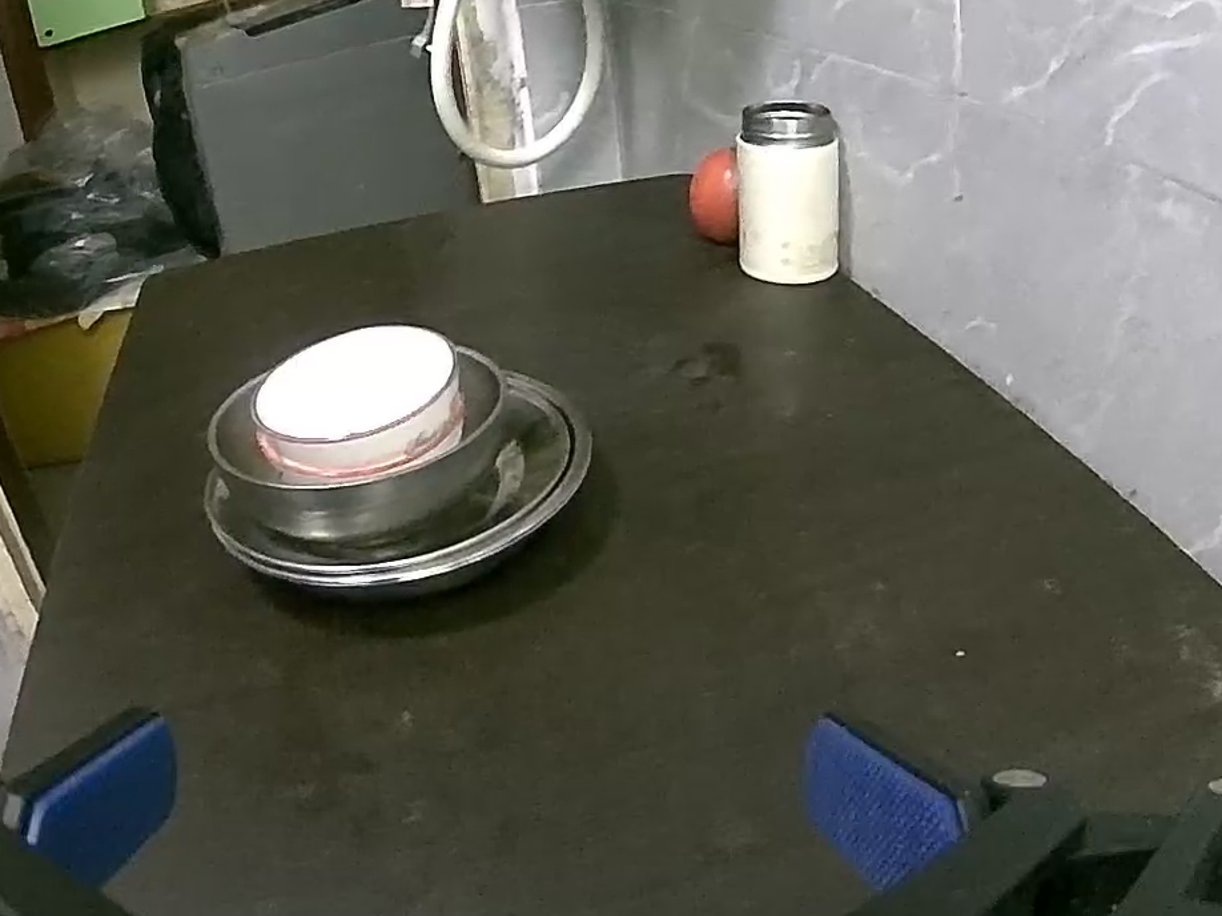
<question>Of the white bowl near (370,401) and the red ball, which lies nearer to the camera?</question>
<answer>The white bowl.</answer>
<question>Quick check: the white bowl near (370,401) wider than 4 cm? Answer yes or no.</question>
<answer>Yes.</answer>
<question>How far does the camera sit from the steel bowl near (385,502)?</question>
<answer>36.6 cm.</answer>
